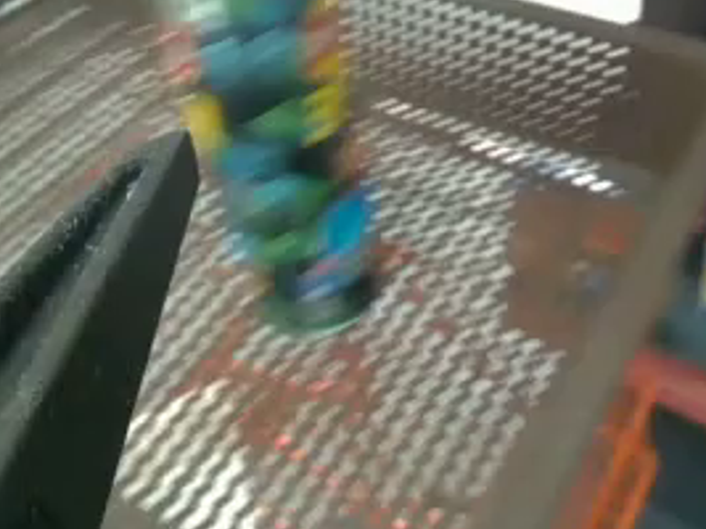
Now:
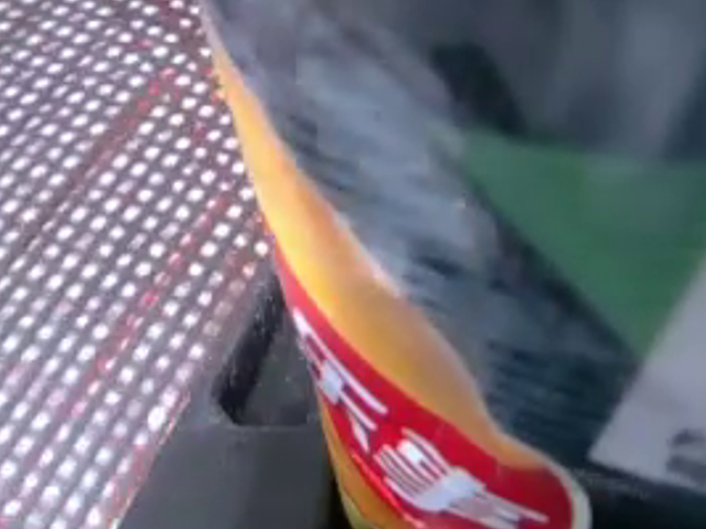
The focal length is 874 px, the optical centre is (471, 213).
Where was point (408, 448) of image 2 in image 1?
out of view
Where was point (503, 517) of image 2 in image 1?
out of view
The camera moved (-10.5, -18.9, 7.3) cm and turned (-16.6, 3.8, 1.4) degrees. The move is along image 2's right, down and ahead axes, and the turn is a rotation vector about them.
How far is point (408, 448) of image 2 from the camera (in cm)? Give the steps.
Same point in image 1: out of view, so can't triangulate
Depth: about 6.1 cm
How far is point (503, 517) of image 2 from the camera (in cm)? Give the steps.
Same point in image 1: out of view, so can't triangulate
Depth: about 6.3 cm
